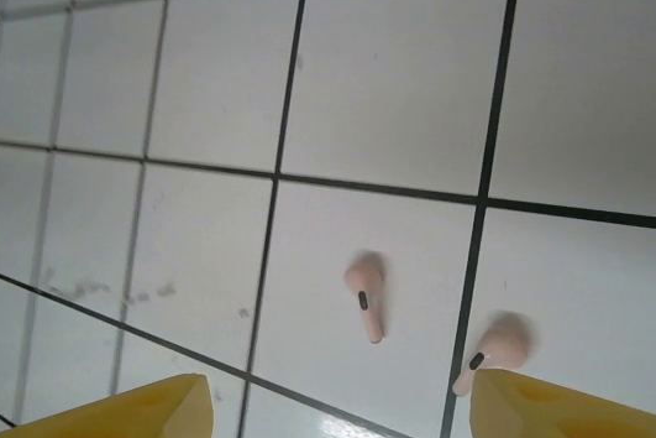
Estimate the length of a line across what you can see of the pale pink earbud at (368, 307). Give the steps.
Physical size ≈ 3.7 cm
Endpoints: (360, 256), (374, 343)
Size in the image = √((374 − 360)² + (343 − 256)²) = 88 px
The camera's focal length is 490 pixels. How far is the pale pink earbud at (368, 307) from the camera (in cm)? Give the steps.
Depth = focal length × physical size ÷ size in the image = 490 × 3.7 ÷ 88 = 20.6 cm
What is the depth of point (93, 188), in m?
0.315
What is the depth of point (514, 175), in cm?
18.2
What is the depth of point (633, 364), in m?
0.160
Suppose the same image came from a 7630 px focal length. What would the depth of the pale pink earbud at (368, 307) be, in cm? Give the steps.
Depth = focal length × physical size ÷ size in the image = 7630 × 3.7 ÷ 88 = 320.8 cm
